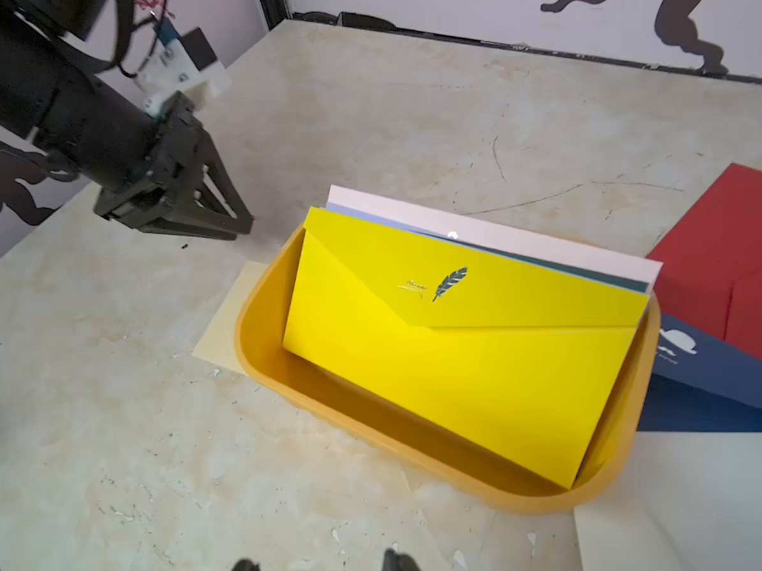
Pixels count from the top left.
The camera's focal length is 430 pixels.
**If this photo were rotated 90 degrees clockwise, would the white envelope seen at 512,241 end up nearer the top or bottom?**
bottom

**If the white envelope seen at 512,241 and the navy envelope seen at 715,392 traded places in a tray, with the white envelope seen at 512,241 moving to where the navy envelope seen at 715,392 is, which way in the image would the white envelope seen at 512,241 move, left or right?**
right

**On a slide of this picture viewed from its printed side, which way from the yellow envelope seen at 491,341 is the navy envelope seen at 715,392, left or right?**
right

